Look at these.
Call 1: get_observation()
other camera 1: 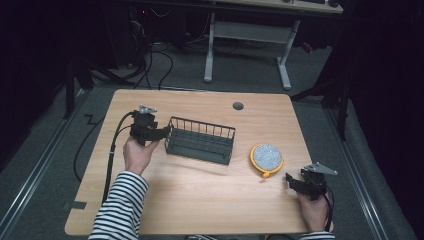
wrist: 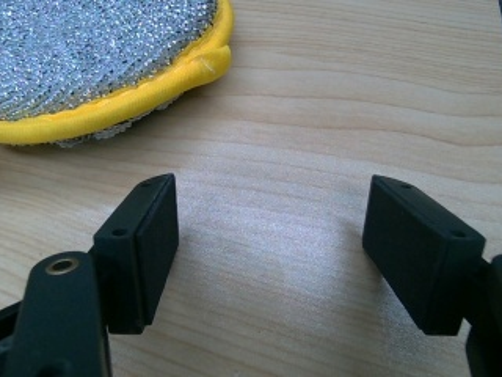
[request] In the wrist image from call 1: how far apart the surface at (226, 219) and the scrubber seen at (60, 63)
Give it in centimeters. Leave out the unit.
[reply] 7.4
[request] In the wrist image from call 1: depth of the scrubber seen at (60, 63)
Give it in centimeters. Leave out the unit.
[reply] 10.8
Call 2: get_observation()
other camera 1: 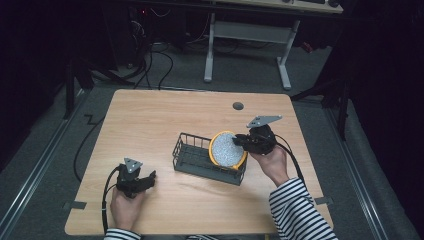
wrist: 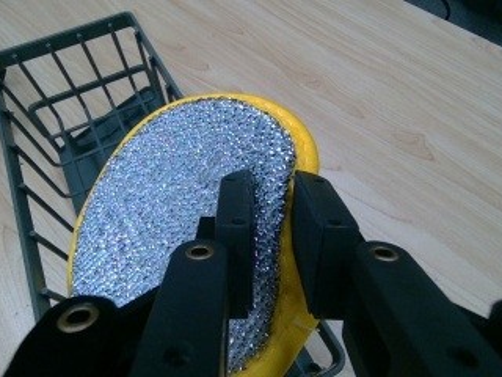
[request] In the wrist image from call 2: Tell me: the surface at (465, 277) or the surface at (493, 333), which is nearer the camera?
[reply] surface at (493, 333)
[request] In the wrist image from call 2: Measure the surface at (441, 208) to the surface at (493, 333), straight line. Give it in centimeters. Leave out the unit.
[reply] 22.0
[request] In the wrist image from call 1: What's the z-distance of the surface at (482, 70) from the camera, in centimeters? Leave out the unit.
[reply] 15.1
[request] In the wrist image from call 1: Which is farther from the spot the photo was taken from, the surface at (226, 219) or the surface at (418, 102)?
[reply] surface at (418, 102)
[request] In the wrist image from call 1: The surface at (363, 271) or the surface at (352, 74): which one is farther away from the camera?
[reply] surface at (352, 74)
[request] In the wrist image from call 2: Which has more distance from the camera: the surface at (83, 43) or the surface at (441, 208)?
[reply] surface at (441, 208)
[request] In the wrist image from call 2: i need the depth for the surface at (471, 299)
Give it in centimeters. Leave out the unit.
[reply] 22.0
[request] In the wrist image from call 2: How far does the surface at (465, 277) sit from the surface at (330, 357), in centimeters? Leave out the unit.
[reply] 10.6
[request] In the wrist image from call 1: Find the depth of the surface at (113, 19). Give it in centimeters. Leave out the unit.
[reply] 11.7
